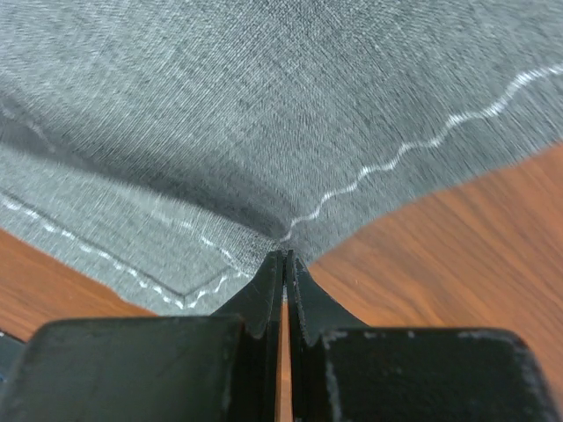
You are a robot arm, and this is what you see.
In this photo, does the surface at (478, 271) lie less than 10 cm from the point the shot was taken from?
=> No
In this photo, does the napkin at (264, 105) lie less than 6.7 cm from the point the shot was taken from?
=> No
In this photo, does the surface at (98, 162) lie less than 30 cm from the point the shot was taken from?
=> Yes
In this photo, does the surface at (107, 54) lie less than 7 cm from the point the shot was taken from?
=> No
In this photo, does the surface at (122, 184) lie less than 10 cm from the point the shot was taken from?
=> No
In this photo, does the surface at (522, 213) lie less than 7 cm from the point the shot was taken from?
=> No
